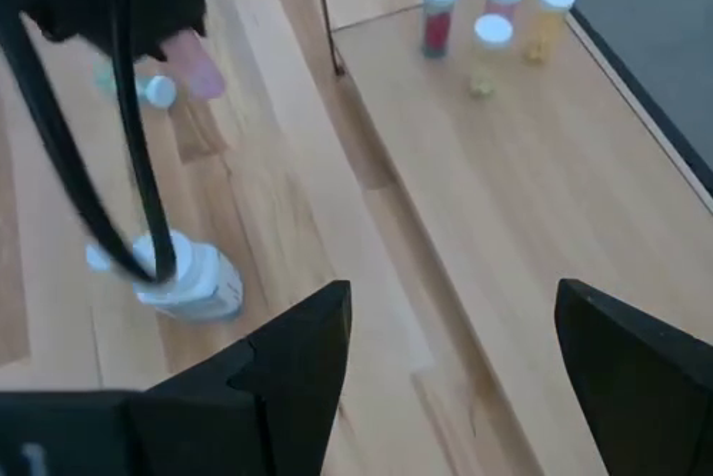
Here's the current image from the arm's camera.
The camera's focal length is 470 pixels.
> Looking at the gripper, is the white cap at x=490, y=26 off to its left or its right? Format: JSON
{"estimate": "right"}
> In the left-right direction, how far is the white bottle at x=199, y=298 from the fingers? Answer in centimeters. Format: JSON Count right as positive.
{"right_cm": -14.5}
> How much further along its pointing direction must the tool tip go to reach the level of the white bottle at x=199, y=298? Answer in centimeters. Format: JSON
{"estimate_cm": 15.5}
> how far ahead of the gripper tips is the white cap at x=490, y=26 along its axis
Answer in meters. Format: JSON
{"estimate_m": 0.253}
